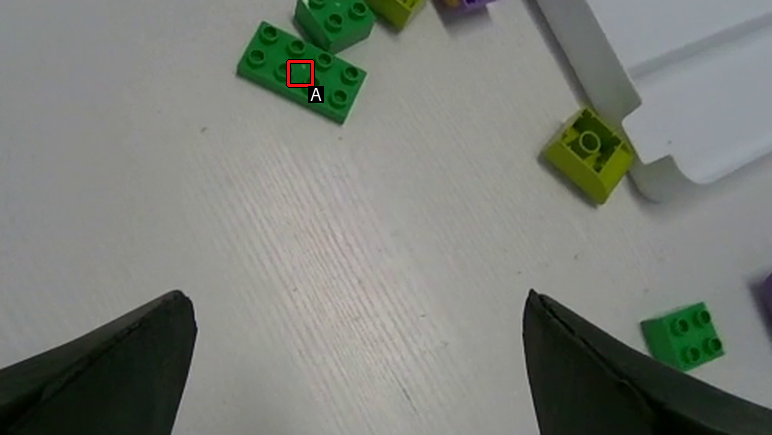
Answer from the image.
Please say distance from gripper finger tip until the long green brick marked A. 21 centimeters
